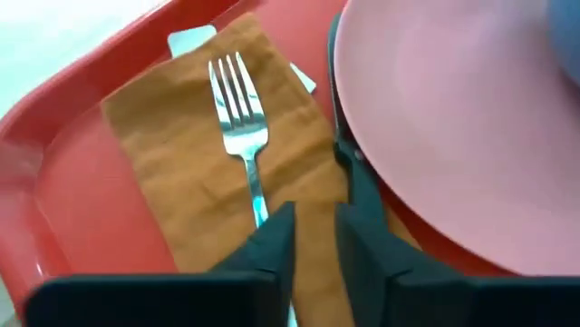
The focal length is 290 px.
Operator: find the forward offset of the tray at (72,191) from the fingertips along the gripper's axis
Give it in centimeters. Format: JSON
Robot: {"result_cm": 7.5}
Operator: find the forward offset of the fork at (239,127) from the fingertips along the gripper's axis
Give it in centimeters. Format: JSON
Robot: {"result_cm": 8.1}
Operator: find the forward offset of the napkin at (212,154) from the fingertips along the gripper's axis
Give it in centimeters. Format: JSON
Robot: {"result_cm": 7.3}
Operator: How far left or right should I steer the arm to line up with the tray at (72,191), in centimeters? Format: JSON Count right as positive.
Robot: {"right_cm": -15.3}
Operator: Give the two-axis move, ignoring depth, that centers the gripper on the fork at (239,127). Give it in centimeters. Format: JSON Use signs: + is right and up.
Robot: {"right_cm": -4.3, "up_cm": 1.6}
